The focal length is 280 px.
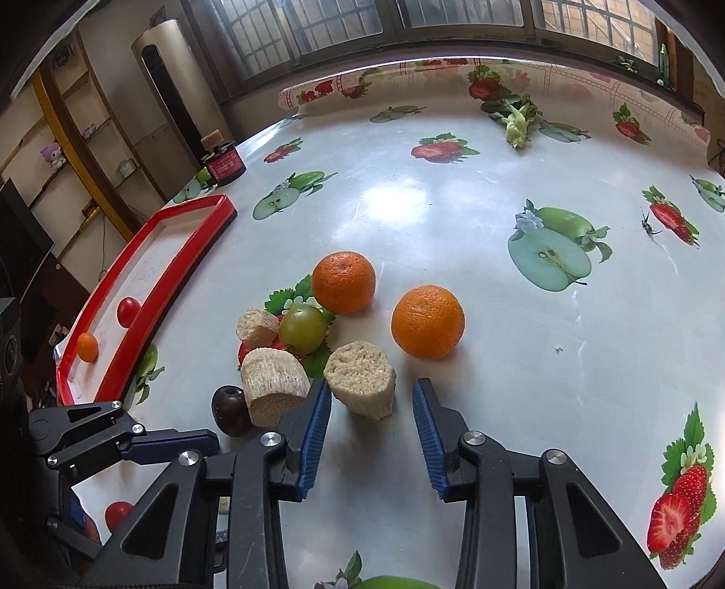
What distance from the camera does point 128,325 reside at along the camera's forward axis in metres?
0.221

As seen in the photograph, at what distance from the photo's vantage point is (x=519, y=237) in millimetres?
170

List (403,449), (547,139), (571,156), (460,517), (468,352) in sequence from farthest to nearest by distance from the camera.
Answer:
(547,139) > (571,156) > (468,352) > (403,449) > (460,517)

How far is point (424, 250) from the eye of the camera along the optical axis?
0.603 ft

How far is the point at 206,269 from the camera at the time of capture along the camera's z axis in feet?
0.822

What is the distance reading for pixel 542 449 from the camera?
0.303 ft

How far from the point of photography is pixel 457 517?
0.282 ft

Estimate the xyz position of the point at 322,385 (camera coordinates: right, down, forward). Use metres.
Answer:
(-0.016, 0.036, 0.108)

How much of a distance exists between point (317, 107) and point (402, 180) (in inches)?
15.34

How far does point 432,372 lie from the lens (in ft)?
0.434

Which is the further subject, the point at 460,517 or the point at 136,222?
the point at 136,222

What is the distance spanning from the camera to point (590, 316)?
0.122 m

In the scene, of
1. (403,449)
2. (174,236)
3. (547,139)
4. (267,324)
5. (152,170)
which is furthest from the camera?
(152,170)

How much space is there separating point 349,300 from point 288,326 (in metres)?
0.036

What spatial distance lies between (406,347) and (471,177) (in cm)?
18.2

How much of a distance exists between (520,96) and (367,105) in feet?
0.933

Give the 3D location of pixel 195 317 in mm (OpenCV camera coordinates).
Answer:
(-142, 18, 210)

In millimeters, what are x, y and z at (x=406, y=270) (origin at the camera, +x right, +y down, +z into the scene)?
(28, -15, 177)

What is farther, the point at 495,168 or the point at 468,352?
the point at 495,168

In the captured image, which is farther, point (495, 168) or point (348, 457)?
point (495, 168)

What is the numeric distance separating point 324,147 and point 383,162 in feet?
0.432

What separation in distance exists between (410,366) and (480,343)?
3.8 cm

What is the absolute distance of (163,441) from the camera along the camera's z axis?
0.105m
